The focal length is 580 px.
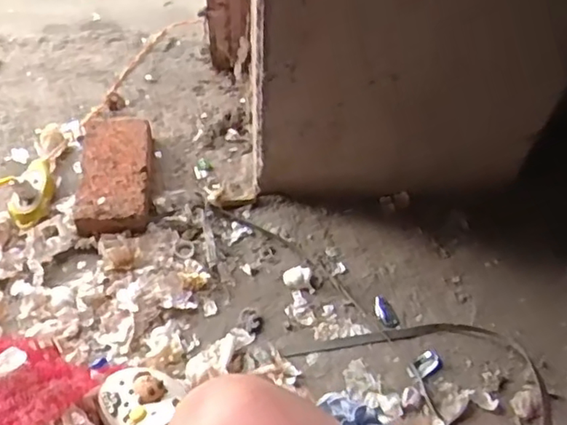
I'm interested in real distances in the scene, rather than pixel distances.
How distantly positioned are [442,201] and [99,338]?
61.1 cm

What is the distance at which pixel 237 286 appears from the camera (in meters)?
0.924

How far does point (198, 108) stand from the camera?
1.148 meters

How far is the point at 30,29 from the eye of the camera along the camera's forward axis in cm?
133.6

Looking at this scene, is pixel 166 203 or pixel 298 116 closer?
pixel 298 116

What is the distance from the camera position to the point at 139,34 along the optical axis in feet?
4.121

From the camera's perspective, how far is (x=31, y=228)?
95.3cm

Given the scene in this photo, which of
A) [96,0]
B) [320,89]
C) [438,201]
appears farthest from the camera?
[96,0]

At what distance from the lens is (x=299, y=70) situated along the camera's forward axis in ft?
2.673

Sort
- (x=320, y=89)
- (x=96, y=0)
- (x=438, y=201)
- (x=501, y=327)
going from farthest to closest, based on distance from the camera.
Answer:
(x=96, y=0)
(x=438, y=201)
(x=501, y=327)
(x=320, y=89)

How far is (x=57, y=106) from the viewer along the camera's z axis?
1.142m

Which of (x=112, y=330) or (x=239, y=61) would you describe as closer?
(x=112, y=330)

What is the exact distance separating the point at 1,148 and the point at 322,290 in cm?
63.5

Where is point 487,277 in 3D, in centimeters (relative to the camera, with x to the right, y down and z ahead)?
(32.5, 10.4, 93.2)

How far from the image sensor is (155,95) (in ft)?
3.810

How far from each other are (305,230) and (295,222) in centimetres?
2.4

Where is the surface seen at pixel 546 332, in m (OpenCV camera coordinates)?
(0.406, 0.185, 0.904)

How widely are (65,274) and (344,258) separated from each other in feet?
1.472

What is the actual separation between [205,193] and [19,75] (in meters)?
0.497

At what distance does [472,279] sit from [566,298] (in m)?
0.144

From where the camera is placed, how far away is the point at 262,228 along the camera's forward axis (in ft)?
3.233

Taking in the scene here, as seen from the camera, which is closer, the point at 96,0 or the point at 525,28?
the point at 525,28

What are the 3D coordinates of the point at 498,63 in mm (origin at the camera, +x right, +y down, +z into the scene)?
(353, -245, 961)
